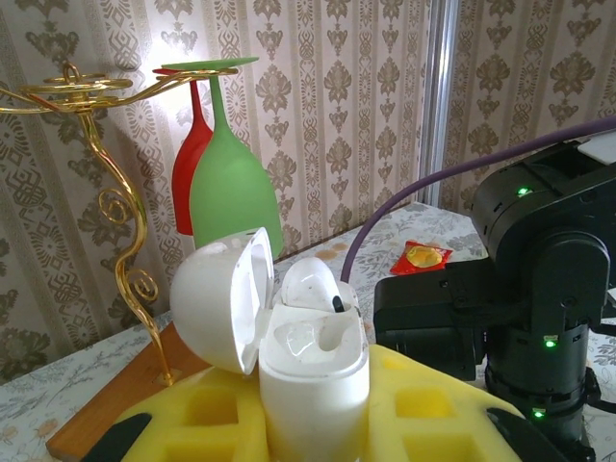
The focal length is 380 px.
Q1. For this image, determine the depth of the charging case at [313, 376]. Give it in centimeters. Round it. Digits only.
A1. 6

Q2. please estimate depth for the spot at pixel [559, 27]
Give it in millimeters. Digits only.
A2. 646

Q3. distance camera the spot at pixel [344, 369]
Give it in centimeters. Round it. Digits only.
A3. 6

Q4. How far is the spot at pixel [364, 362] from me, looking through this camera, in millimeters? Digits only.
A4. 64

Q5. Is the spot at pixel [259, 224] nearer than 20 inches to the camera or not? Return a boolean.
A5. true

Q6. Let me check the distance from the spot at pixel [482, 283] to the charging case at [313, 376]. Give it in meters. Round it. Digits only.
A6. 0.20

